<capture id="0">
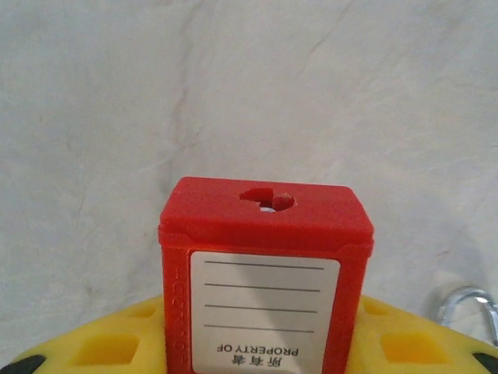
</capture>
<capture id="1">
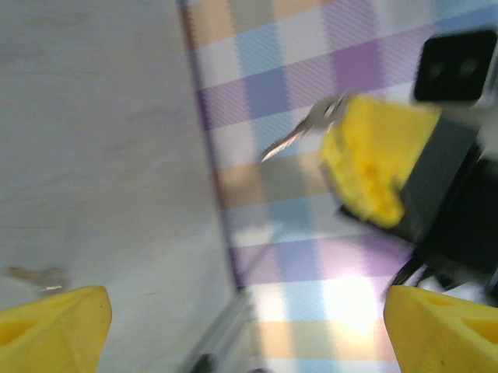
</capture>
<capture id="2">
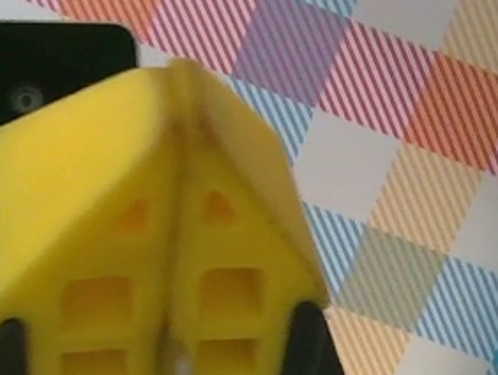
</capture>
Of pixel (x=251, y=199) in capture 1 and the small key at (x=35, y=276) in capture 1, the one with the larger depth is pixel (x=251, y=199) in capture 1.
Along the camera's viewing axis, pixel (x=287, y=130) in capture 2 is 67.9 cm out.
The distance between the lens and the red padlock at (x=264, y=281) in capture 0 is 6.5 cm.
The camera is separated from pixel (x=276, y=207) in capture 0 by 7.2 cm.
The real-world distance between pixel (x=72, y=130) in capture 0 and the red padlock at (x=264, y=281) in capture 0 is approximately 14.3 cm.
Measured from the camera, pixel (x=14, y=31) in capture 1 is 26.4 cm away.
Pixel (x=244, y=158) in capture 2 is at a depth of 9.2 cm.
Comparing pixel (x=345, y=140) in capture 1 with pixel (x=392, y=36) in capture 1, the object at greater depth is pixel (x=392, y=36) in capture 1.
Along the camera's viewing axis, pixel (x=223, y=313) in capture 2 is 10.0 cm out.
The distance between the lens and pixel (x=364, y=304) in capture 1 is 60.8 cm.
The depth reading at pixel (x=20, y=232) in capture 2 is 9.1 cm.
